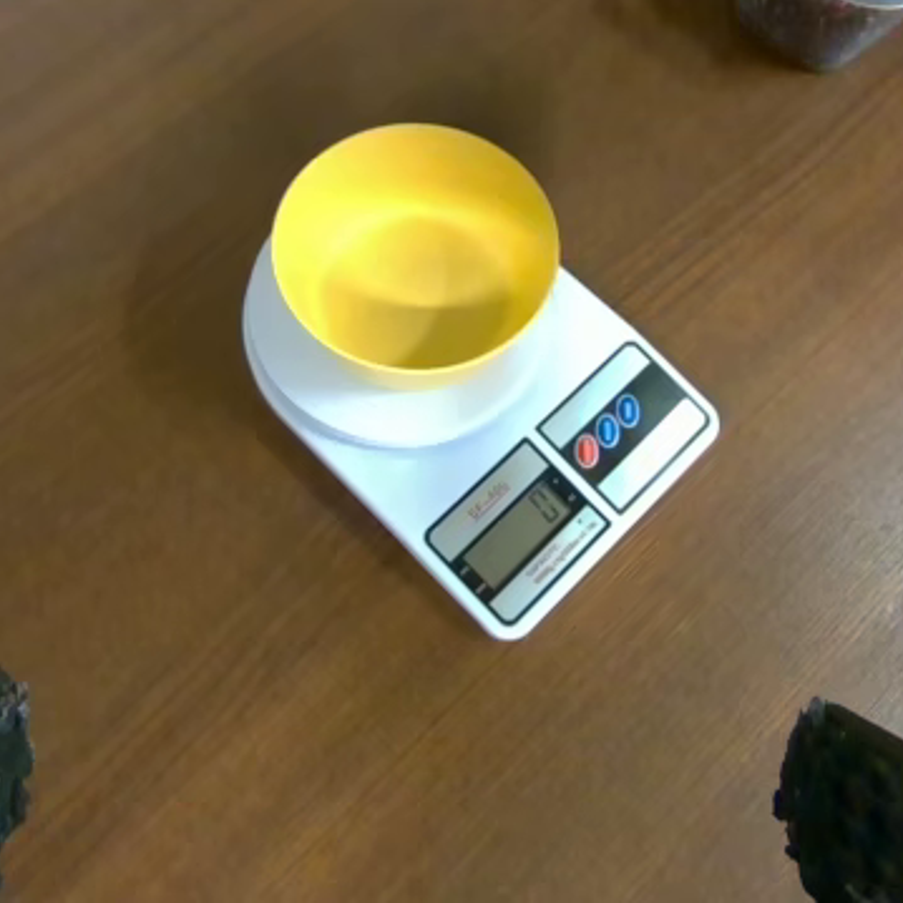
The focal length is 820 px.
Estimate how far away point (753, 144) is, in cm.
46.4
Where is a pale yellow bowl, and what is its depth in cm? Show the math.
Pixel: (413, 227)
Edge pixels: (320, 154), (509, 343)
Size in the image = sqrt((509 - 320)**2 + (343 - 154)**2) = 267 px
Actual size ~ 11.5 cm
Depth = focal length * actual size / size in the image = 820 * 11.5 / 267 = 35.3 cm
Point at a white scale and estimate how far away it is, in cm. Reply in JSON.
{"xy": [509, 466], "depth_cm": 37.5}
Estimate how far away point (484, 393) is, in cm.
37.0
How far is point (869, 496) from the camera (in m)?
0.396
